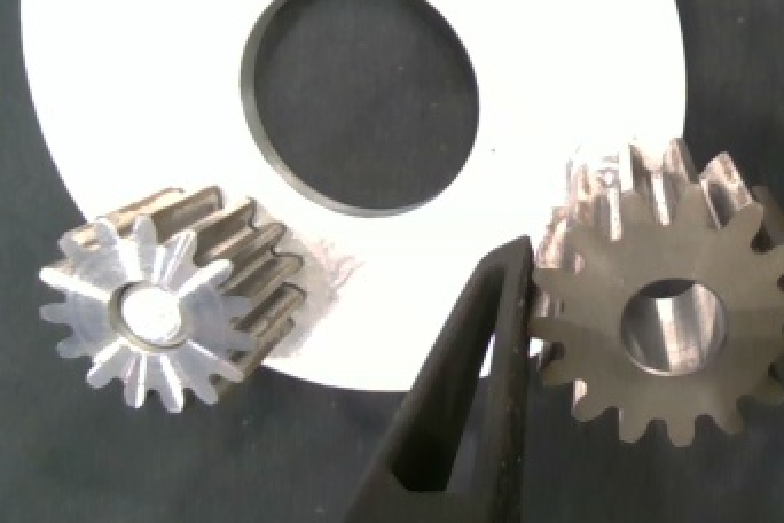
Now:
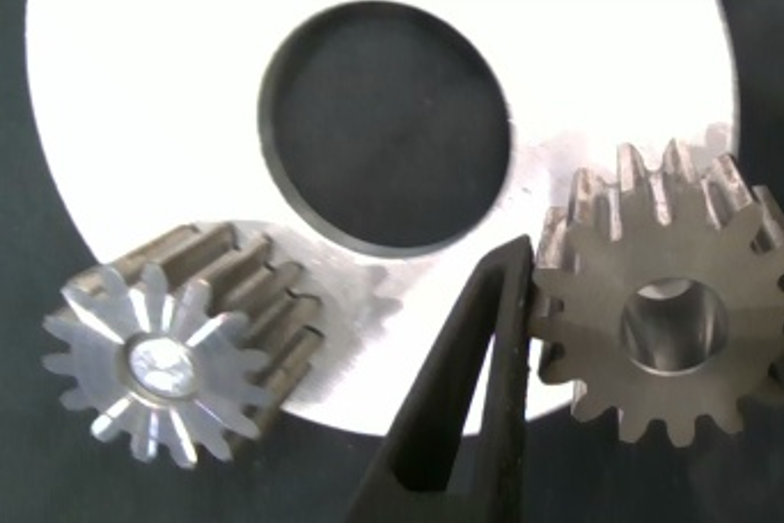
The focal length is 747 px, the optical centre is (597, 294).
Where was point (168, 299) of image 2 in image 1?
[159, 249]
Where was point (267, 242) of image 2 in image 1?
[250, 203]
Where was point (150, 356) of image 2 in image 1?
[141, 306]
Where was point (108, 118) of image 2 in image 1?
[99, 86]
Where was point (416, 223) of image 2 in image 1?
[390, 185]
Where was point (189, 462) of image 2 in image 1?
[177, 407]
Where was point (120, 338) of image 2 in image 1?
[113, 287]
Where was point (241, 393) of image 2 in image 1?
[228, 339]
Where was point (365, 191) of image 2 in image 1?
[343, 156]
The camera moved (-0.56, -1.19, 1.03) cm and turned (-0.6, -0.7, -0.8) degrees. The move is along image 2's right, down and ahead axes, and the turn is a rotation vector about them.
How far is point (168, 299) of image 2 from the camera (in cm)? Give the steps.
In image 1: (159, 249)
Lens distortion: small
Without the rotation = (159, 249) rotated by (0.6, 0.7, 0.8) degrees = (172, 235)
Parallax in y = 235 - 299 = -64 px
Pixels from centre = 235 - 294 = -59 px
Depth = (focal length * move down - pixels from centre * move ahead) / parallax = (747 * (-1.19) - (-59) * 1.03) / (-64) = (-888.93 - (-60.77)) / (-64) = -828.16 / (-64) = 12.9 cm
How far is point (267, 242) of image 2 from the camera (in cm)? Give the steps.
In image 1: (250, 203)
Lens distortion: small
Without the rotation = (250, 203) rotated by (0.6, 0.7, 0.8) degrees = (262, 191)
Parallax in y = 191 - 242 = -51 px
Pixels from centre = 191 - 294 = -103 px
Depth = (focal length * move down - pixels from centre * move ahead) / parallax = (747 * (-1.19) - (-103) * 1.03) / (-51) = (-888.93 - (-106.09)) / (-51) = -782.84 / (-51) = 15.3 cm
